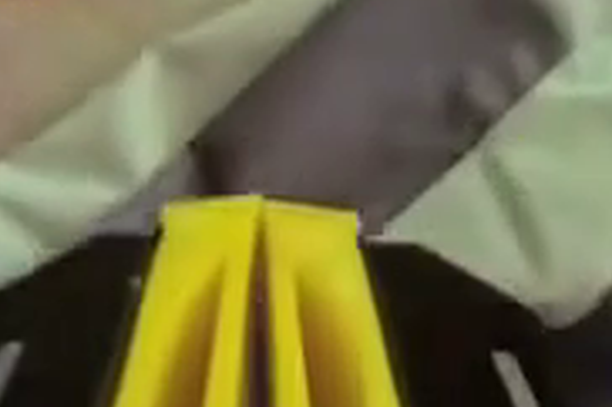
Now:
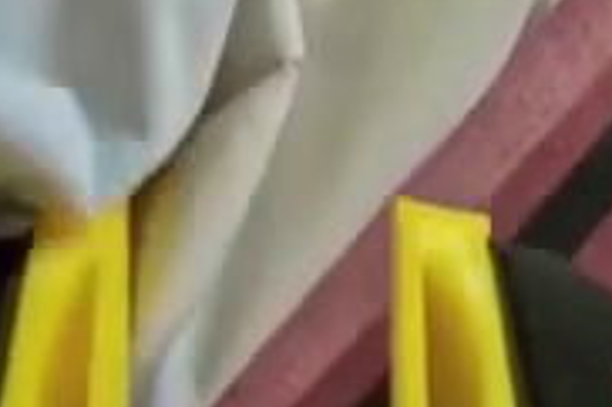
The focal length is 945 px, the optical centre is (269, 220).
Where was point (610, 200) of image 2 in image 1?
out of view
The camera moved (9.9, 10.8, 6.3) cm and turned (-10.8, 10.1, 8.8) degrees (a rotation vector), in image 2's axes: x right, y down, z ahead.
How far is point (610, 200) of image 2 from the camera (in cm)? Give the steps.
In image 1: out of view, so can't triangulate
Depth ≈ 26.6 cm
